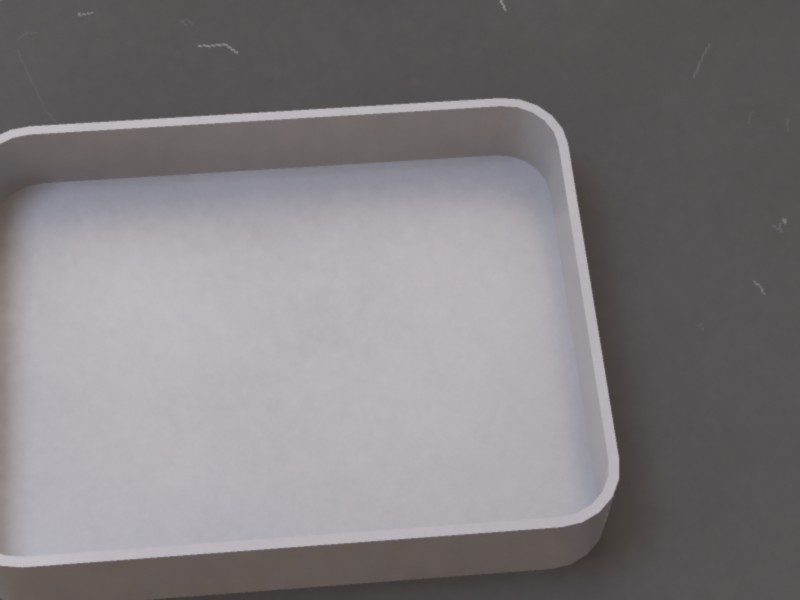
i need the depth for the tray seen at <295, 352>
40.2 cm
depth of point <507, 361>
40.2 cm
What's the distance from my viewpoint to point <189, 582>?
37.0 cm
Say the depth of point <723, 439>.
39.7 cm
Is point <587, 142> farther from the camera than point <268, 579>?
Yep
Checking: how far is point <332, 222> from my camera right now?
41.9 cm
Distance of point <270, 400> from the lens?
39.6 cm
